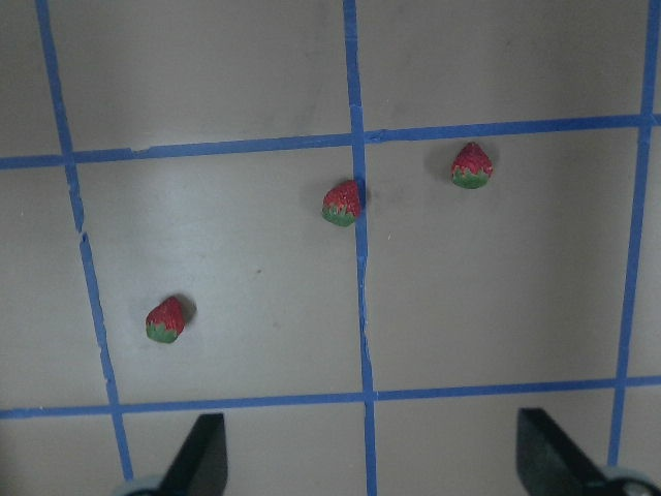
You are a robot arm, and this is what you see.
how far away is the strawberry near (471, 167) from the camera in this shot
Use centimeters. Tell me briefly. Roughly 37.3cm from the viewpoint.
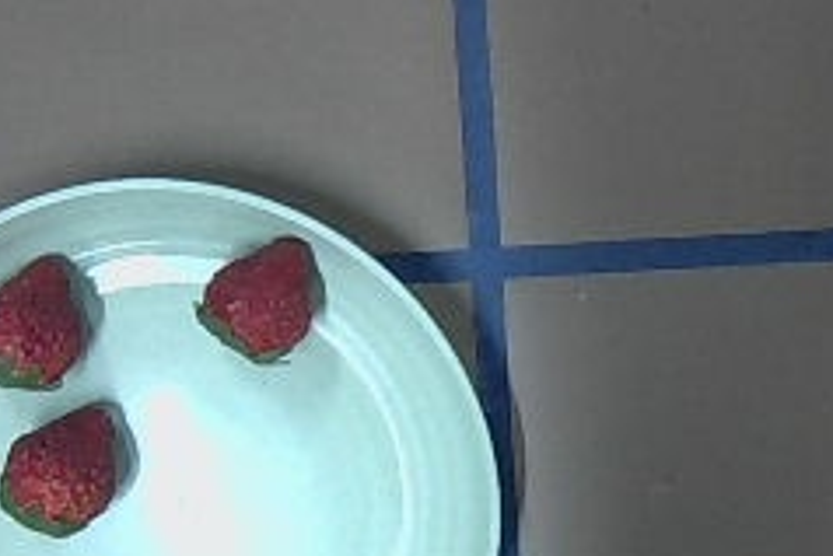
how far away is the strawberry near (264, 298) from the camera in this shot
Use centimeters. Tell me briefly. Roughly 46.1cm from the viewpoint.
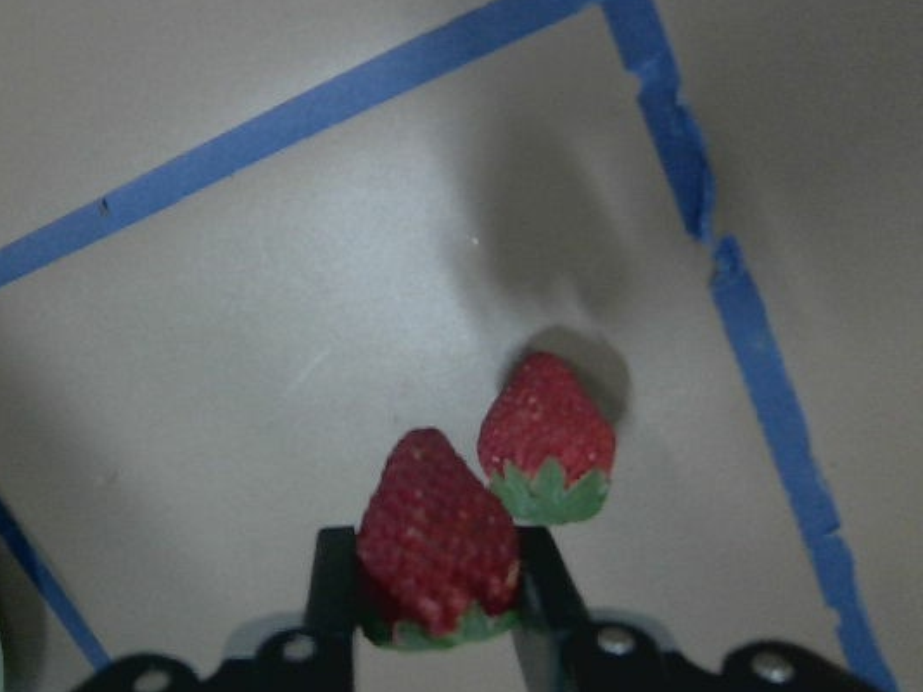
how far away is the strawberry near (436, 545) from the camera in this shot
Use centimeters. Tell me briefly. Roughly 12.9cm from the viewpoint.
